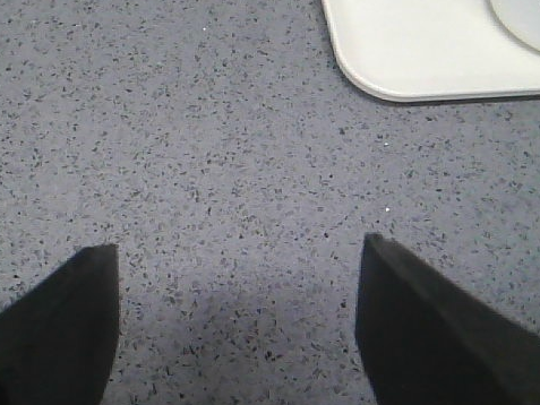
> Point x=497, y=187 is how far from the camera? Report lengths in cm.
About 29.0 centimetres.
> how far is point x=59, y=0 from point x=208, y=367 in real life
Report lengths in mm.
About 216 millimetres.
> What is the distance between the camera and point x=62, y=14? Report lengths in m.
About 0.300 metres.
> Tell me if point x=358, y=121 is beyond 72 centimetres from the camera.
No.
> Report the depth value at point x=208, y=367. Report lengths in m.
About 0.235 metres.
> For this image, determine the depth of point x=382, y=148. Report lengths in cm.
About 29.1 centimetres.
